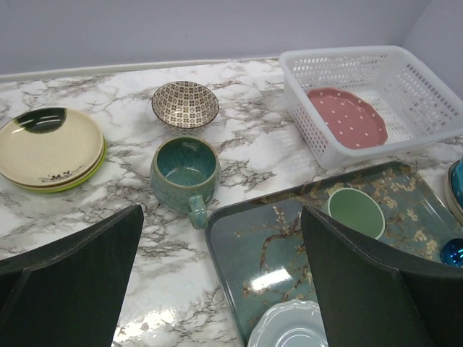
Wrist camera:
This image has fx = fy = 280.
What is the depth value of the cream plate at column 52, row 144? 0.45 m.
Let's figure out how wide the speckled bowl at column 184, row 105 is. 0.10 m.
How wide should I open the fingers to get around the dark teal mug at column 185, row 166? 0.10 m.
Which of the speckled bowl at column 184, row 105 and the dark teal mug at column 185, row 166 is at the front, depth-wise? The dark teal mug.
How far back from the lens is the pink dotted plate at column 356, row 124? 0.61 m.
